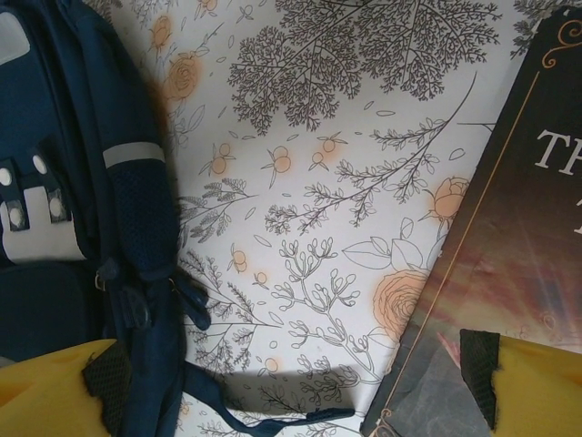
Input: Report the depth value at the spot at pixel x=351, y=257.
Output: It's 7 in away.
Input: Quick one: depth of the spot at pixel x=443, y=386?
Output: It's 7 in away.
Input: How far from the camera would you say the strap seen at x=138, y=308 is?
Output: Maybe 9 in.
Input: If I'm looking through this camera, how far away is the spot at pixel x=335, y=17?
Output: That's 7 in.
